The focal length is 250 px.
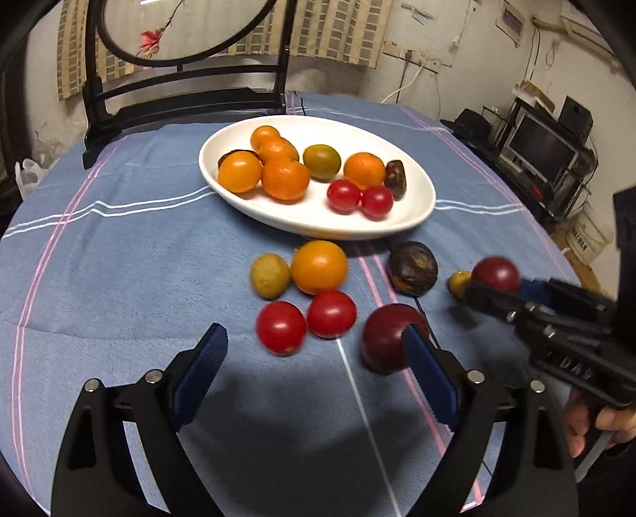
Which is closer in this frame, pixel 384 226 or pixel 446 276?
pixel 384 226

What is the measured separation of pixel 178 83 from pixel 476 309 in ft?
3.88

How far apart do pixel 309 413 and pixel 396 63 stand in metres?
1.30

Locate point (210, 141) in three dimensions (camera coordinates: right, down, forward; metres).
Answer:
(-0.112, -0.130, 0.226)

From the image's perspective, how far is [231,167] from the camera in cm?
18.1

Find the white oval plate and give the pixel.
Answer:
(413, 214)

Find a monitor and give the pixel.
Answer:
(545, 146)

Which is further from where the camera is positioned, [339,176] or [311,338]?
[339,176]

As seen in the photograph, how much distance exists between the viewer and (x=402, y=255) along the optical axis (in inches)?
6.96

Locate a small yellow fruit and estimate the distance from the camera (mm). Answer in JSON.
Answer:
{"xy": [458, 283], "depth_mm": 175}

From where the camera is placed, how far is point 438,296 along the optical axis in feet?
0.60

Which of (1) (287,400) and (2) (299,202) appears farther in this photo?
(2) (299,202)

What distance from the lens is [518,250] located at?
0.24 m

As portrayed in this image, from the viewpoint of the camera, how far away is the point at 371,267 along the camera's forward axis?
0.19m

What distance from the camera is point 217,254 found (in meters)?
0.17

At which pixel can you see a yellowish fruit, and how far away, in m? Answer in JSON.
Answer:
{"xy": [269, 276], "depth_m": 0.149}

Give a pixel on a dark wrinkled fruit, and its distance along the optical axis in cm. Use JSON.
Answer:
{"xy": [412, 268], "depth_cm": 17.0}

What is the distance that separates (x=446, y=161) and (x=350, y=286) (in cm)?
36.4

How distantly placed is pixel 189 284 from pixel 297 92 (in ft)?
1.89

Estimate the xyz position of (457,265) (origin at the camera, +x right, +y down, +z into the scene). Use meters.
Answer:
(0.138, 0.004, 0.208)

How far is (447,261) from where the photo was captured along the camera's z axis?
20.9 centimetres

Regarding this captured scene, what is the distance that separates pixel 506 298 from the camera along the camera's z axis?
10.9cm
